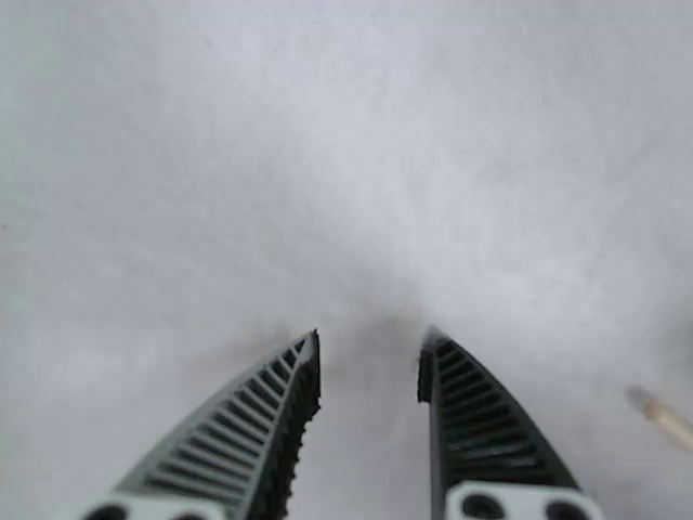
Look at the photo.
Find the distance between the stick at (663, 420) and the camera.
11.3 cm.
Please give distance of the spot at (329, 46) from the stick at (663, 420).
11.1 cm.
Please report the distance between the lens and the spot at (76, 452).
11.8 cm.
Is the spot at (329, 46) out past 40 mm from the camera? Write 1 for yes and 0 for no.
1
